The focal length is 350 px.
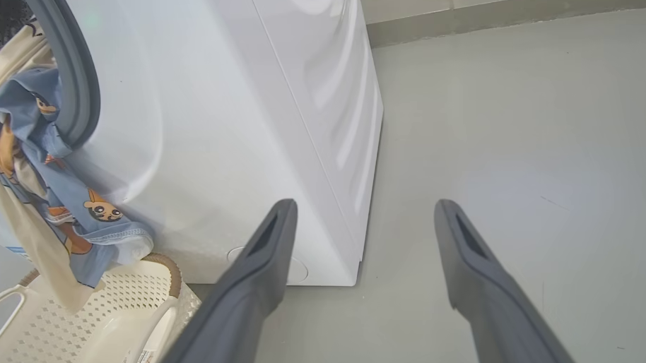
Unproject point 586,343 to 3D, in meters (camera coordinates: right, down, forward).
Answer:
(0.270, 0.167, 0.333)

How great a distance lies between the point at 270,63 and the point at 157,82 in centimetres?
8.5

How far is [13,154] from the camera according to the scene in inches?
13.97

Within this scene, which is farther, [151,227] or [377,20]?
[377,20]

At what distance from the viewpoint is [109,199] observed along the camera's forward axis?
16.27 inches

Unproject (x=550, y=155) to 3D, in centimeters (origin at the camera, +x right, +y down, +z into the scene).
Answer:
(35.7, -4.0, 50.2)

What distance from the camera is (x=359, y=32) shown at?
0.534 metres

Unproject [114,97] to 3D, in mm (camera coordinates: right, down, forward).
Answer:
(-181, -73, 308)

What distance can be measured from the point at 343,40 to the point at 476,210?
0.306m

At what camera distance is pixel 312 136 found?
341mm

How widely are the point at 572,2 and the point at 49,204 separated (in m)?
1.024

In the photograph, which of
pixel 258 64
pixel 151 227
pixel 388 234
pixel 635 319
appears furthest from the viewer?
pixel 388 234

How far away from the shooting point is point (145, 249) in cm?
44.1

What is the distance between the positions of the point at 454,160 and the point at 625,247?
257 millimetres

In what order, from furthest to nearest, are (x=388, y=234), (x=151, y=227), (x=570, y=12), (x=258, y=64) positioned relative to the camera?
(x=570, y=12) > (x=388, y=234) > (x=151, y=227) > (x=258, y=64)

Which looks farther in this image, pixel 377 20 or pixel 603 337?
pixel 377 20

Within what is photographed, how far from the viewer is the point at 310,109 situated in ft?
1.115

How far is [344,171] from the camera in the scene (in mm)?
435

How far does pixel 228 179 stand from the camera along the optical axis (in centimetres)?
33.2

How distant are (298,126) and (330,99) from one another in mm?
95

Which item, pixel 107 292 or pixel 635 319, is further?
pixel 107 292

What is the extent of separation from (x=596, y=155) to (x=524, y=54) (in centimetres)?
32.6

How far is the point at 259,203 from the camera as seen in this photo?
352 millimetres
